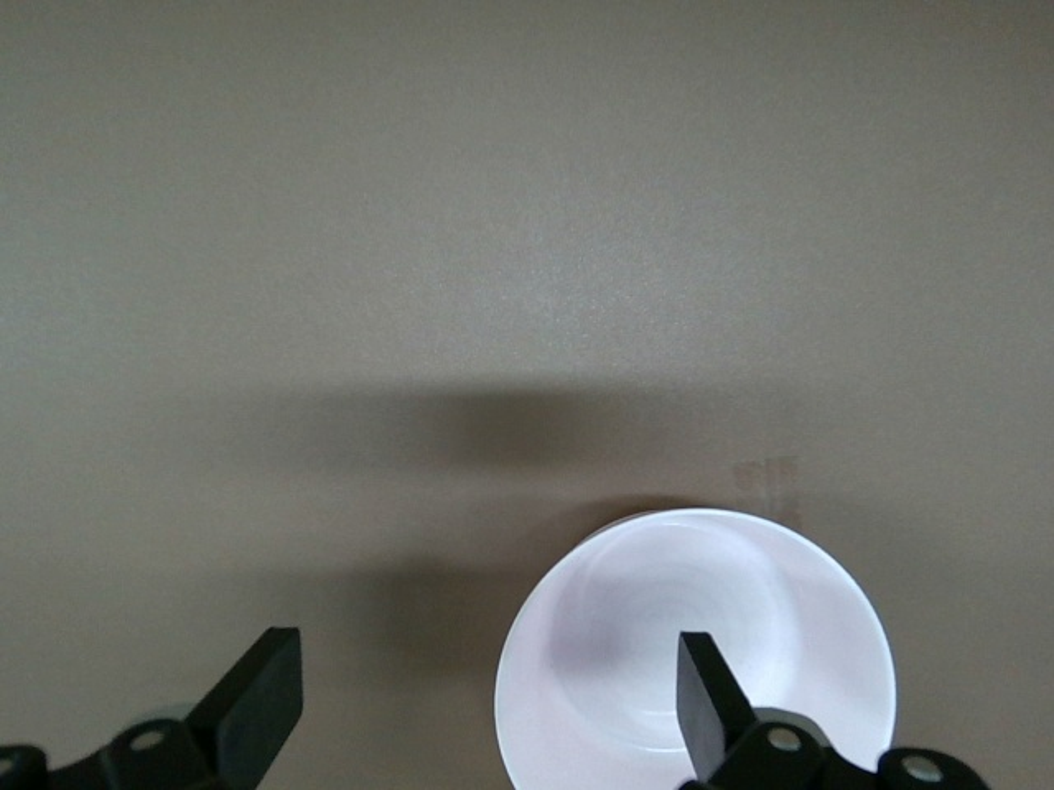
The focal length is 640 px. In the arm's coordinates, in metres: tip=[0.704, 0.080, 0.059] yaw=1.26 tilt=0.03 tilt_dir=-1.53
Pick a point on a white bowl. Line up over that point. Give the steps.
White bowl: at (587, 670)
Spot straight below the gripper: (508, 553)
Offset right in the image ≈ 0.028 m
Offset up in the image ≈ -0.044 m
Image right, in the arm's axes = (cos(yaw), sin(yaw)) = (cos(1.26), sin(1.26)) = (0.306, 0.952)
Image up, in the arm's axes = (-sin(yaw), cos(yaw)) = (-0.952, 0.306)
Move = offset right × image right + offset up × image up = 0.028 × (0.306, 0.952) + (-0.044) × (-0.952, 0.306) = (0.050, 0.013) m
New position = tip + move = (0.704, 0.080) + (0.050, 0.013) = (0.754, 0.093) m
Length of the move = √(0.050² + 0.013²) = 0.052 m
Lined up before the move (within 0.02 m)? 0.052 ≥ 0.02, so no
